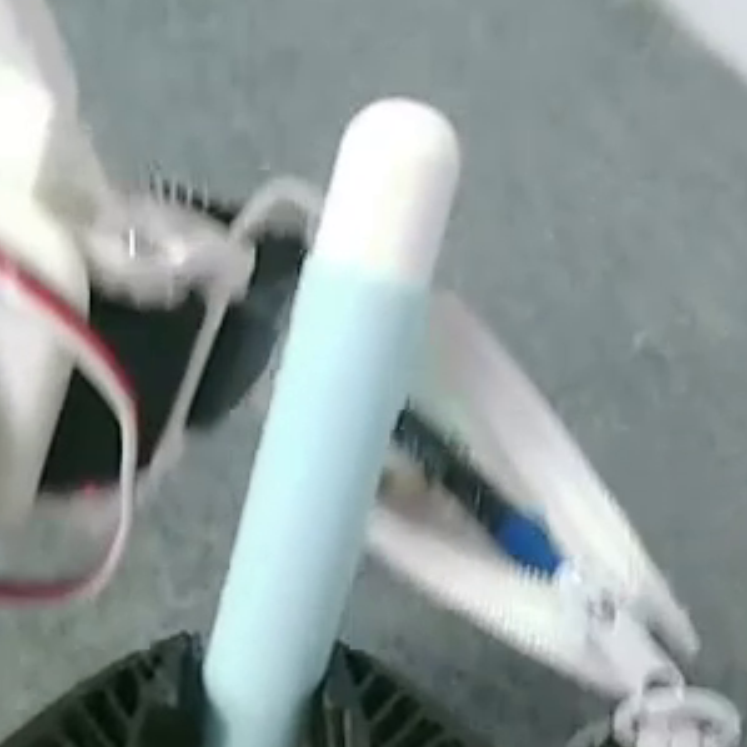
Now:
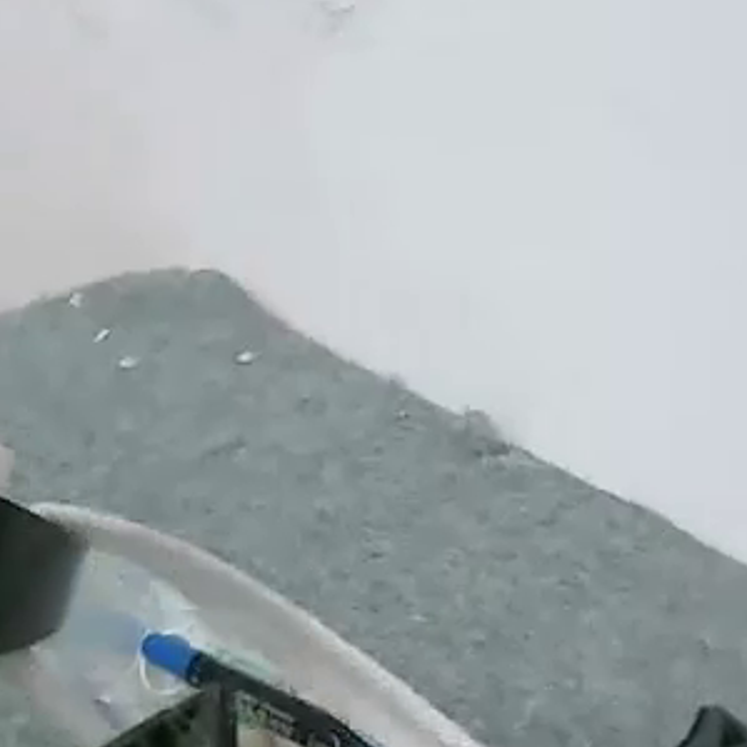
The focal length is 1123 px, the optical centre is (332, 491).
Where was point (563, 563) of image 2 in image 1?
[705, 186]
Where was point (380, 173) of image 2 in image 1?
out of view
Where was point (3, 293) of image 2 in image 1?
out of view
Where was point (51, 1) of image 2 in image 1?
out of view
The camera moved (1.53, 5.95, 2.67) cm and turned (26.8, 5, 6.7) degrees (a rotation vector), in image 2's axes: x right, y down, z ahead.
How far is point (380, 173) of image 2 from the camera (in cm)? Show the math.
In image 1: out of view, so can't triangulate
Depth ≈ 60.6 cm
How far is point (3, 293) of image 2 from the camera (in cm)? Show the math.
In image 1: out of view, so can't triangulate
Depth ≈ 96.6 cm
